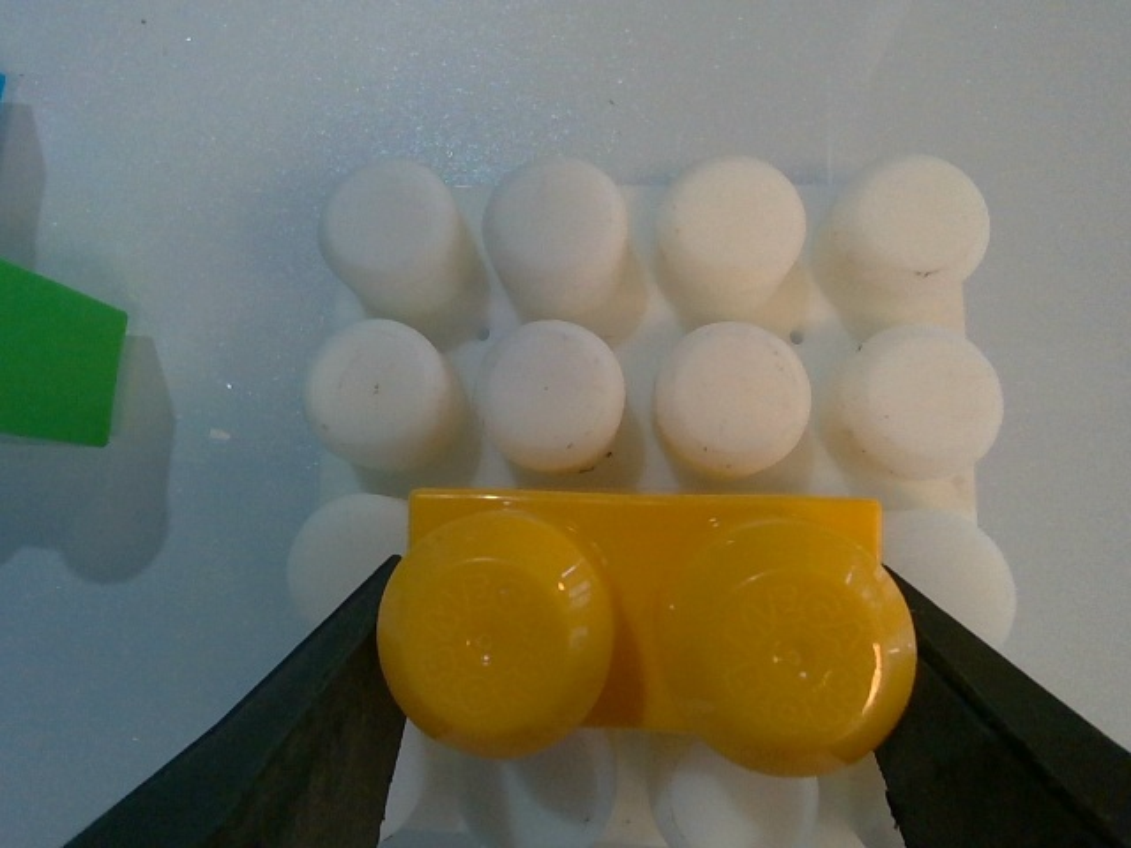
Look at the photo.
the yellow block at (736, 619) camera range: 6.9 centimetres
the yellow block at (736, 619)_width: 2.8 centimetres
